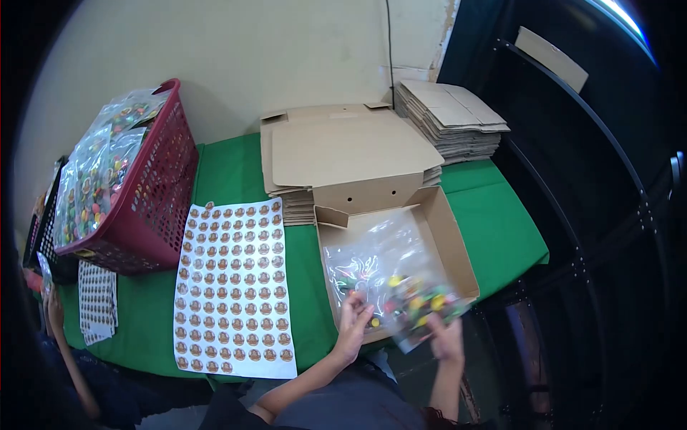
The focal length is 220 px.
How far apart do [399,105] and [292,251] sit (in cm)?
69.0

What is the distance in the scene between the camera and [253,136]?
2.394 feet

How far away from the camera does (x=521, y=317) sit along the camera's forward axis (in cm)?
113.5

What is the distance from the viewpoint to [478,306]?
3.649 ft

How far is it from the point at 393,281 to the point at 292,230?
1.004ft

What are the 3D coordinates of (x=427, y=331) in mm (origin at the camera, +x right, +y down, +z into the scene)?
(131, 208, 311)

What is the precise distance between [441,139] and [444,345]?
0.590 m

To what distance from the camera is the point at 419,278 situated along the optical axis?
344mm

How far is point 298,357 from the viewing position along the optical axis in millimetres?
399

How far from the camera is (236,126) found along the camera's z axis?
2.326 ft

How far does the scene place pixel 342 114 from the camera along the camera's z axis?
72.5cm

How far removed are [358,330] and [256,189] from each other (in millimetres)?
504

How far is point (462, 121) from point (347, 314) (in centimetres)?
67.6

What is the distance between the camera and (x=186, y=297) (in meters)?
0.402

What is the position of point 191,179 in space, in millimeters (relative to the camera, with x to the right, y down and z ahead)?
(-506, -92, 568)

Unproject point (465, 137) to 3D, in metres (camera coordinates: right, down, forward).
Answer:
(0.418, -0.254, 0.679)

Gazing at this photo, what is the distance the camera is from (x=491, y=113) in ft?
2.298
